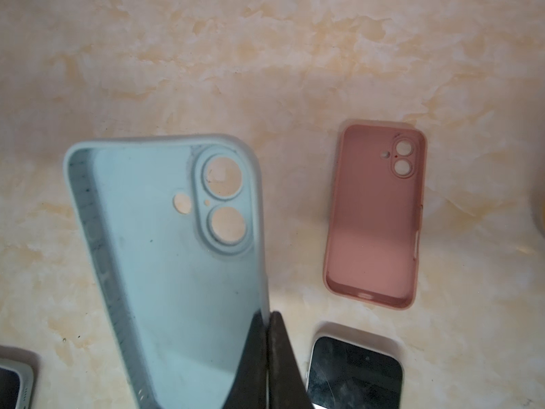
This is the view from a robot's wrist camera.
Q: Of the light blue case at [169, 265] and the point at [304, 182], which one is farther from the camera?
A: The point at [304, 182]
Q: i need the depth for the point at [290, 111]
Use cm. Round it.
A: About 24 cm
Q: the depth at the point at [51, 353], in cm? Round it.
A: About 23 cm
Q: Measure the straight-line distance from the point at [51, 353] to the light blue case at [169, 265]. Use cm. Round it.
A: About 25 cm
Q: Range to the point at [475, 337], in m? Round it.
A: About 0.19 m
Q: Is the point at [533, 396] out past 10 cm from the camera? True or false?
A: True
